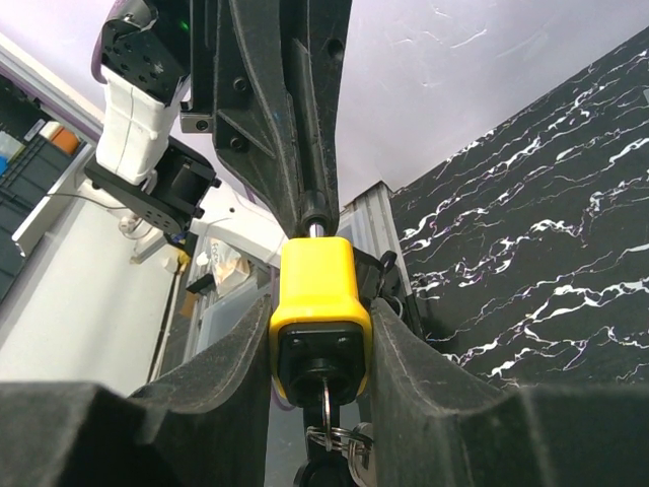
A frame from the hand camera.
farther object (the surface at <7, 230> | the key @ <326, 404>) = surface at <7, 230>
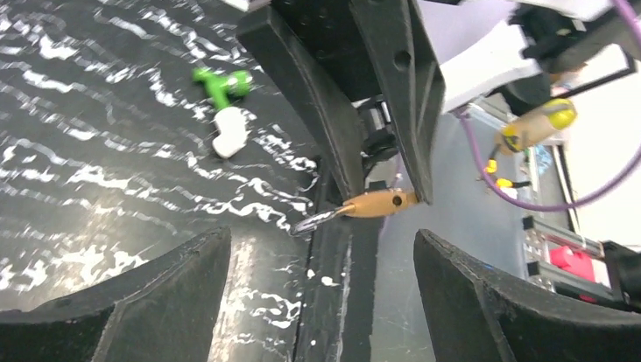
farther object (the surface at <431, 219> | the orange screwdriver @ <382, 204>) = surface at <431, 219>
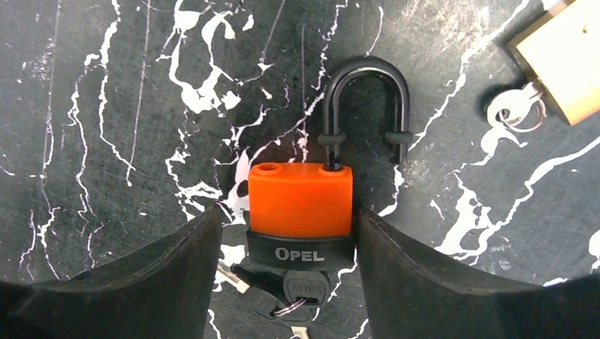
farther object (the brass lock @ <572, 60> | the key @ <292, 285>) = key
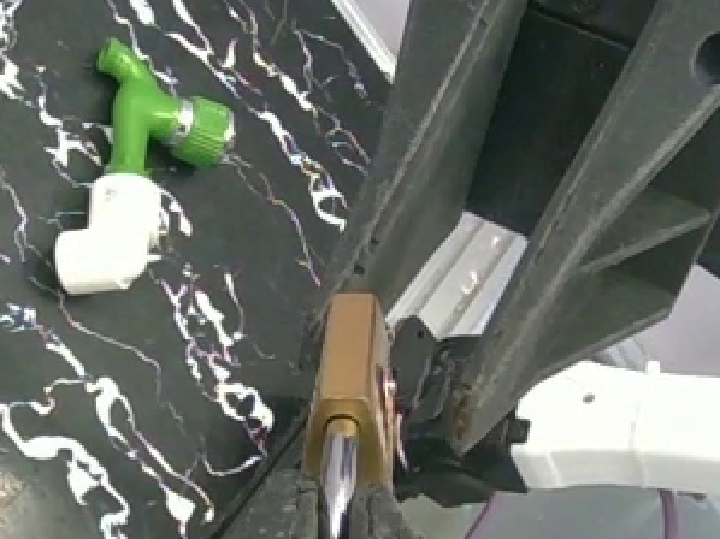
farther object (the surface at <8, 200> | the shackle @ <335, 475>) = surface at <8, 200>
